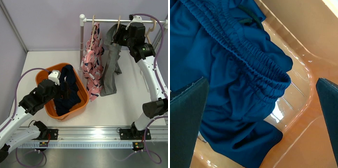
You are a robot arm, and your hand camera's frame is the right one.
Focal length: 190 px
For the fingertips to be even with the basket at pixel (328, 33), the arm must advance 106 millimeters.
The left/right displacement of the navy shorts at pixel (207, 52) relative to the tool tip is 76 millimeters left.
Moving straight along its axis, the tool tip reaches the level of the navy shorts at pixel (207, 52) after 86 millimeters.
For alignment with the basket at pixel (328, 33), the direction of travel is right.
